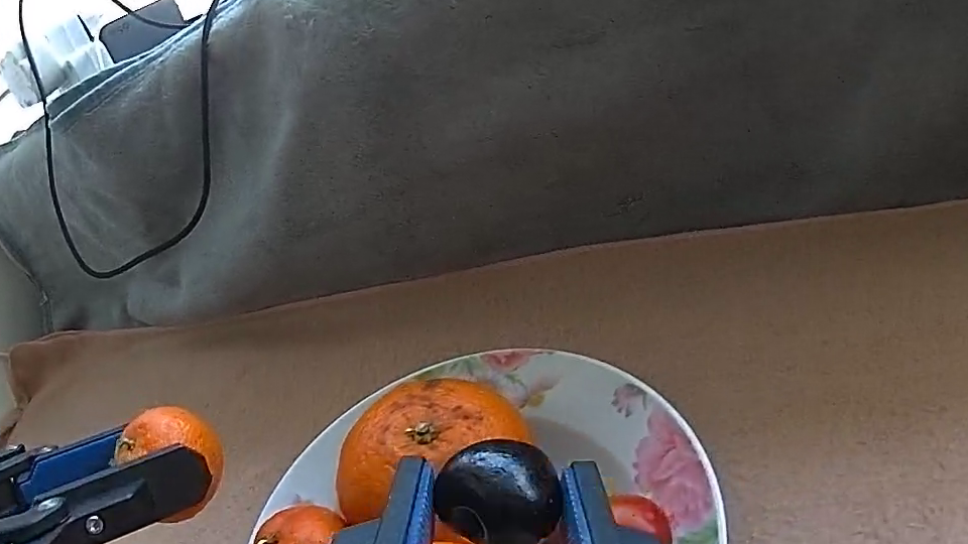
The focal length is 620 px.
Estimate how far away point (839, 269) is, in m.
0.249
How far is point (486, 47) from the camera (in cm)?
24.0
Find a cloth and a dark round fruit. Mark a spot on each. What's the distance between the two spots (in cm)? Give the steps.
Cloth: at (938, 441), depth ≈ 18.1 cm
Dark round fruit: at (498, 499), depth ≈ 11.3 cm
Difference across the image ≈ 16.3 cm
Depth difference = 18.1 − 11.3 = 6.8 cm
Total distance = √(difference across the image² + depth difference²) = √(16.3² + 6.8²) = 17.7 cm
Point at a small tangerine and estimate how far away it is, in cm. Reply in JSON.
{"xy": [296, 542], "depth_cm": 19.8}
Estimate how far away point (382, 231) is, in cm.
30.9
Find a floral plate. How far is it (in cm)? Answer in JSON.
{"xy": [673, 449], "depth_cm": 19.9}
